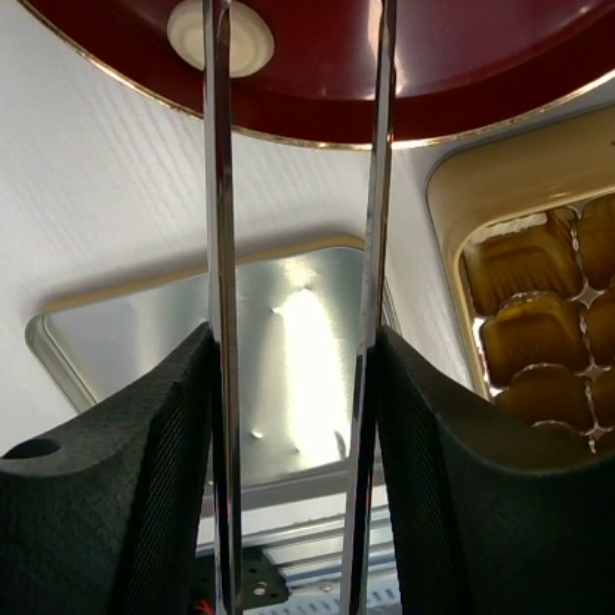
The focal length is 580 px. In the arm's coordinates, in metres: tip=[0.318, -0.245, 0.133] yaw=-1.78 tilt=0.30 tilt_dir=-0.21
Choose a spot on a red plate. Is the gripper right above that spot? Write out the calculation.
Red plate: pixel (491, 49)
Where the gripper would land: (296, 156)
Error right in the image ≈ 0.073 m
Error up in the image ≈ 0.046 m
Image right, in the arm's axes = (cos(yaw), sin(yaw)) = (cos(-1.78), sin(-1.78)) = (-0.208, -0.978)
Image up, in the arm's axes = (-sin(yaw), cos(yaw)) = (0.978, -0.208)
Move = error right × image right + error up × image up = 0.073 × (-0.208, -0.978) + 0.046 × (0.978, -0.208) = (0.030, -0.081) m
Target = tip + move = (0.318, -0.245) + (0.030, -0.081) = (0.348, -0.326) m
Length of the move = √(0.030² + (-0.081)²) = 0.086 m
Lined up (within 0.02 m)? 0.086 ≥ 0.02, so no
